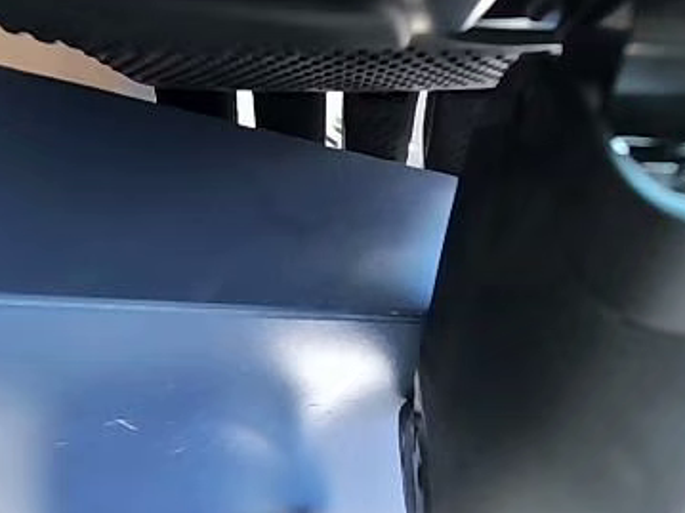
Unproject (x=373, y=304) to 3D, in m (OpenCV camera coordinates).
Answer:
(0.004, 0.006, 0.078)

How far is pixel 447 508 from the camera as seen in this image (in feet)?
0.237

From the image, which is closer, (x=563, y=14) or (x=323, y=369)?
(x=563, y=14)

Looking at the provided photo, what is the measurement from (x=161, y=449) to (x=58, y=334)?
3.6 cm

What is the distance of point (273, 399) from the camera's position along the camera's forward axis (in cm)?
9.0

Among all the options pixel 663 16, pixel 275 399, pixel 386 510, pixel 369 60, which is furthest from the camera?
pixel 386 510

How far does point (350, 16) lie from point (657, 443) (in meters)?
0.050

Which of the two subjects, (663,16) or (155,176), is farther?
(155,176)

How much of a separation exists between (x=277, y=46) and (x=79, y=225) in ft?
0.122

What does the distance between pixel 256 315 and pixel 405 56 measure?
1.45 inches

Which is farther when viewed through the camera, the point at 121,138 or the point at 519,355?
the point at 121,138

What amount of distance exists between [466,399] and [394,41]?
3.9cm

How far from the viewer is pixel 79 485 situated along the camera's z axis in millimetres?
109

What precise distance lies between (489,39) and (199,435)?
7.6 centimetres

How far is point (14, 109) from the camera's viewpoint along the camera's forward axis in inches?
3.47

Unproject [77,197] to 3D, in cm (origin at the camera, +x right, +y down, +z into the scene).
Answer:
(-3.8, -0.8, 8.0)

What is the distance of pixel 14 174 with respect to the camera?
8.1cm

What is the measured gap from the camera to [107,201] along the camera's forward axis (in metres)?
0.081

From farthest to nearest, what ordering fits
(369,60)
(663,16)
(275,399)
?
1. (275,399)
2. (369,60)
3. (663,16)

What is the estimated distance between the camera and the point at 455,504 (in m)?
0.071

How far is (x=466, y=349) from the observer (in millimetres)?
61

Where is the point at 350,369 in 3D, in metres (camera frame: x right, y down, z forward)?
(0.001, 0.016, 0.084)

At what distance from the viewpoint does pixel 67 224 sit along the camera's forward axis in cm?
7.7
